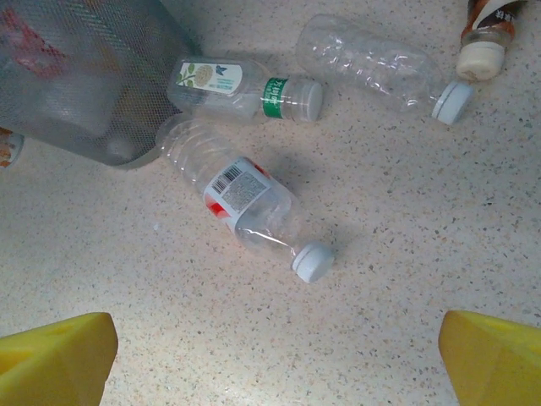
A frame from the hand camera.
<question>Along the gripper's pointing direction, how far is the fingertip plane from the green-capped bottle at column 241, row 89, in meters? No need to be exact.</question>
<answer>around 0.27 m</answer>
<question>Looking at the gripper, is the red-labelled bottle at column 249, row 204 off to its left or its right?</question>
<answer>left</answer>
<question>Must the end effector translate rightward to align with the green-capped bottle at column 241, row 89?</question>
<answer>nope</answer>
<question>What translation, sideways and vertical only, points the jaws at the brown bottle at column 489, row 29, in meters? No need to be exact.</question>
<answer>right: 0.17 m, then up: 0.08 m</answer>
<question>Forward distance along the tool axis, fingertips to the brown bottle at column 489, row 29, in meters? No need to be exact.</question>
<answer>around 0.22 m</answer>
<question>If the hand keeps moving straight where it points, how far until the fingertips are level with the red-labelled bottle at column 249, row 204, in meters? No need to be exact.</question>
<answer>around 0.18 m</answer>
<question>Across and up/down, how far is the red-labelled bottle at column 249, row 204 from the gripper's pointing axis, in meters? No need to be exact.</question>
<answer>left: 0.02 m, then down: 0.05 m</answer>
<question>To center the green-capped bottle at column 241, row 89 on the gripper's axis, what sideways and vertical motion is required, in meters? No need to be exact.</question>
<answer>left: 0.03 m, then up: 0.03 m</answer>
